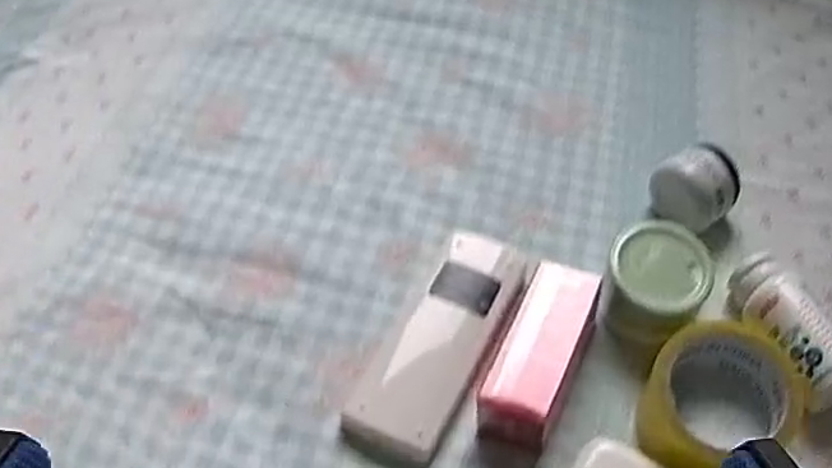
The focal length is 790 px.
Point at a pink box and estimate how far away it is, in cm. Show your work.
Position in the image: (539, 351)
Endpoints: (503, 343), (574, 371)
Apparent span = √((574 - 503)² + (371 - 343)²) = 76 px
True span ≈ 4.3 cm
Distance from the camera = focal length · true span / apparent span = 790 · 4.3 / 76 = 44.7 cm
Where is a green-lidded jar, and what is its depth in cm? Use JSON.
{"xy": [664, 281], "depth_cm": 46.2}
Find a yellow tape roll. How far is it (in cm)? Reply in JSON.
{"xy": [725, 384], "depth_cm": 45.5}
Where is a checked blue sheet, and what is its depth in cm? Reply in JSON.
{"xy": [134, 204], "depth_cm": 55.6}
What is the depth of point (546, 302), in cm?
45.3
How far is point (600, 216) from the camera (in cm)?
54.2
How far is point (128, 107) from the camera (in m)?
0.626
